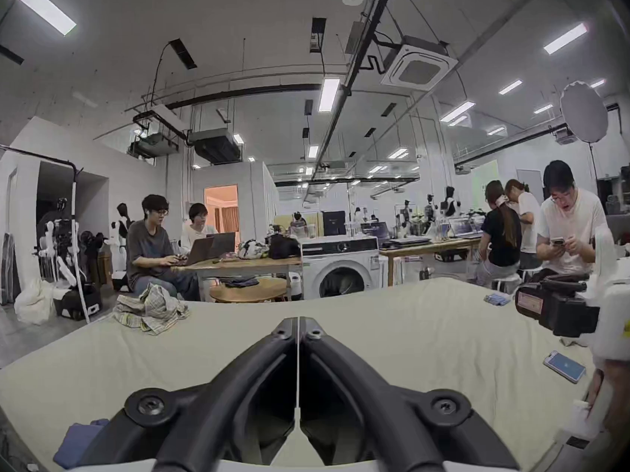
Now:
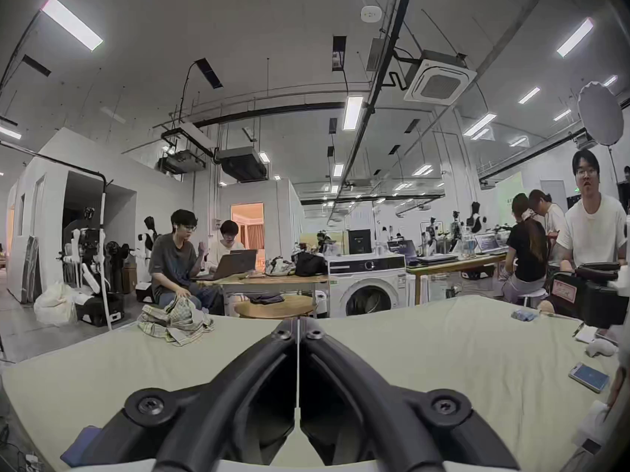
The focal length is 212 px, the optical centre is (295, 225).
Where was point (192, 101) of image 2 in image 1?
[165, 83]
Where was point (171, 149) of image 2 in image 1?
[143, 133]
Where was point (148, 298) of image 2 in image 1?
[124, 288]
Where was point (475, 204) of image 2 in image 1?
[449, 188]
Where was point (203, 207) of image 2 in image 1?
[176, 191]
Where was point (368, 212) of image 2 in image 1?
[343, 194]
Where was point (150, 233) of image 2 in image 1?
[123, 220]
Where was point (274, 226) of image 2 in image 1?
[248, 209]
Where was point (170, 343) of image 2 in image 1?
[145, 332]
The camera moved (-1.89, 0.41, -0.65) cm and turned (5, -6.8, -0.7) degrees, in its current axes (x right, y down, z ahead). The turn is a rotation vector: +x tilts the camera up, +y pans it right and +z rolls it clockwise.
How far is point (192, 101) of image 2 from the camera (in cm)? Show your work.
In image 1: (165, 83)
Lens distortion: too large to triangulate
Depth by eye ≈ 510.4 cm
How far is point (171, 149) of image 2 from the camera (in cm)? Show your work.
In image 1: (143, 133)
Lens distortion: too large to triangulate
Depth by eye ≈ 496.9 cm
